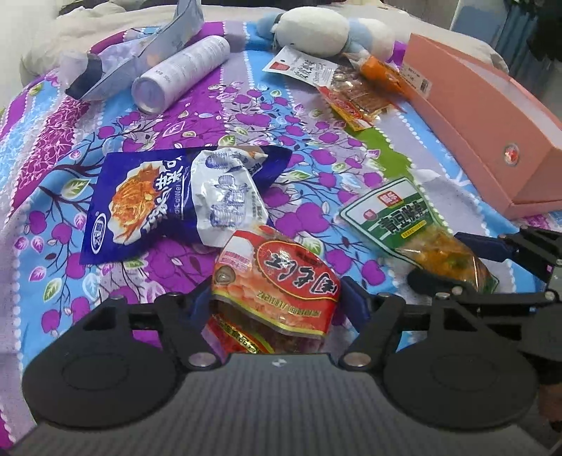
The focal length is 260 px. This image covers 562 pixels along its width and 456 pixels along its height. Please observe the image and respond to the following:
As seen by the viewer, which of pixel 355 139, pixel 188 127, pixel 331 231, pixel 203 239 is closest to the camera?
pixel 203 239

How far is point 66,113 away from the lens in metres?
0.267

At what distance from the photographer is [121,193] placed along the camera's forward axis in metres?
0.189

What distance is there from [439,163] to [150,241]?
0.319 m

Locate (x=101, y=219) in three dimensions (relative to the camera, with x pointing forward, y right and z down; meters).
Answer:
(0.174, -0.143, -0.001)

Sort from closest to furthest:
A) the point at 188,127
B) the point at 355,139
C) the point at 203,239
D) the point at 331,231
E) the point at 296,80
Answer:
the point at 203,239 < the point at 331,231 < the point at 188,127 < the point at 355,139 < the point at 296,80

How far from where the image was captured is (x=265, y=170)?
203 millimetres

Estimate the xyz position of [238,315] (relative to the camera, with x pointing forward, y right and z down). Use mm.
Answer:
(126, -22, 48)

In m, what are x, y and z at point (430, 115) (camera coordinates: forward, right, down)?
(0.329, 0.224, -0.158)

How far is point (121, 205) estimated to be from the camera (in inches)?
7.18

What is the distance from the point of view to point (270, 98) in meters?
0.326

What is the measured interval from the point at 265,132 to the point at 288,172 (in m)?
0.068

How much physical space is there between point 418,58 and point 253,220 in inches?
15.15

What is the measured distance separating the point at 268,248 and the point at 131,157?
170mm

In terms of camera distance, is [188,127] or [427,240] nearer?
[427,240]

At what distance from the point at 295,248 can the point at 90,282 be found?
0.148 meters

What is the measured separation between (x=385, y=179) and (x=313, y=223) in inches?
3.82

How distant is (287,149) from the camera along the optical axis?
0.214 metres

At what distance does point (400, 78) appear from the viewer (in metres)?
0.351

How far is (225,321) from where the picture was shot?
12.5cm

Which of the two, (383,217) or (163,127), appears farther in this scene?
(163,127)

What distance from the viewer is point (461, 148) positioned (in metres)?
0.279

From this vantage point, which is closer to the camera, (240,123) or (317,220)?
(317,220)
